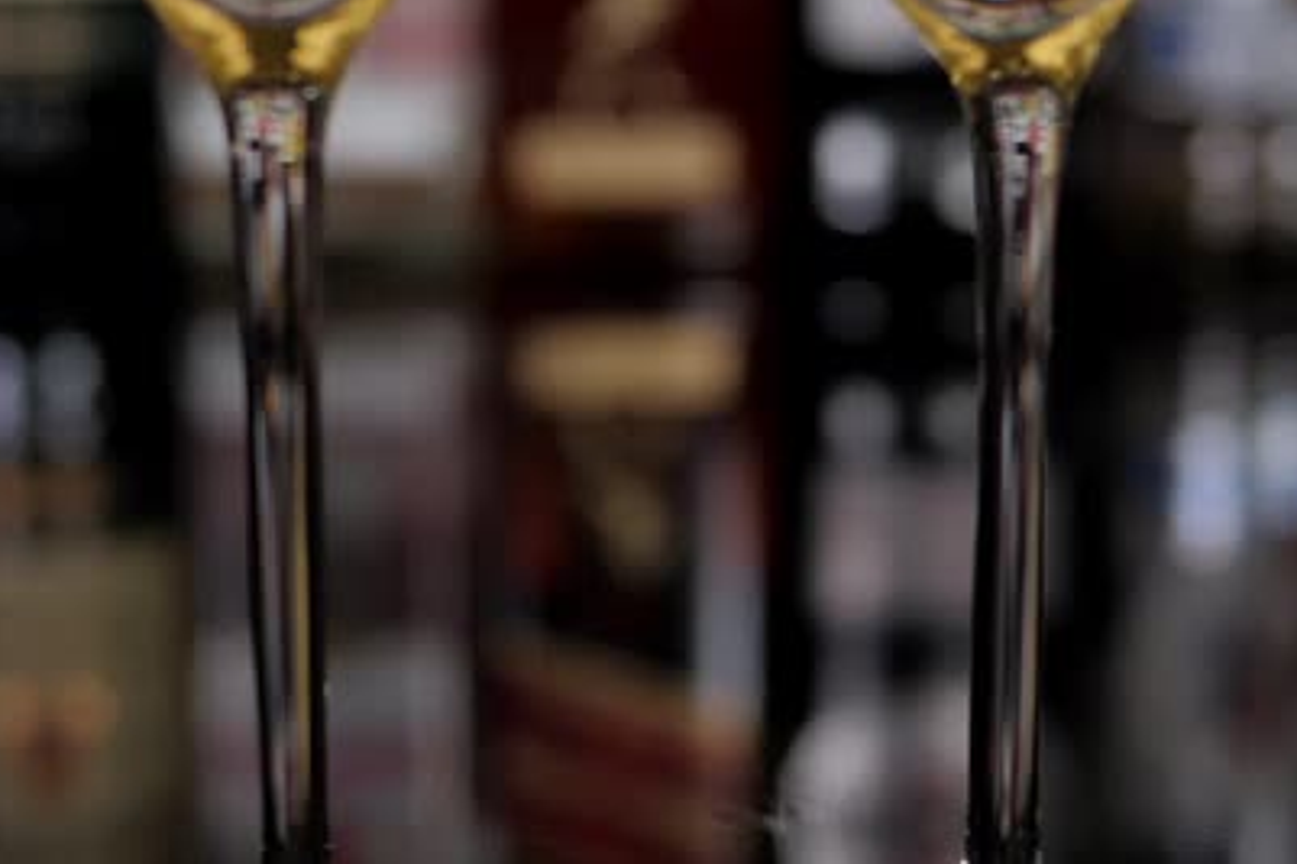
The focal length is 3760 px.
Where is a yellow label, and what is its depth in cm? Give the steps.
Pixel: (625, 163)
Edges: (509, 163), (742, 160)
Span in pixels = sqrt((742 - 509)^2 + (163 - 160)^2) = 233 px
Real span: about 6.3 cm
Depth = focal length * real span / span in pixels = 3760 * 6.3 / 233 = 101.7 cm
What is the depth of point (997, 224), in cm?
62.1
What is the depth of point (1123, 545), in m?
0.788
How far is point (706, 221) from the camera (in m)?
1.024
